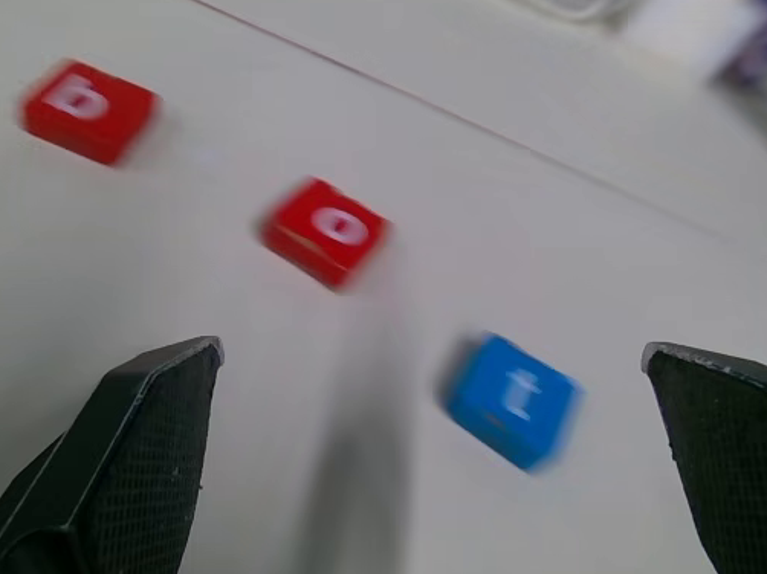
Query: If this image were projected onto a thin translucent screen, which side of the blue block at (x=509, y=397) would the red block at (x=92, y=113) seem to be on, right or left, to someone standing behind the screen?
Result: right
Query: Would 'it's to the left of the red block at (x=92, y=113)' be a correct hint for locating the blue block at (x=509, y=397) in this photo?
Result: no
Query: Taking image rows numbered from the bottom, is the row of the red block at (x=92, y=113) minus the row of the blue block at (x=509, y=397) negative or positive?
Result: positive
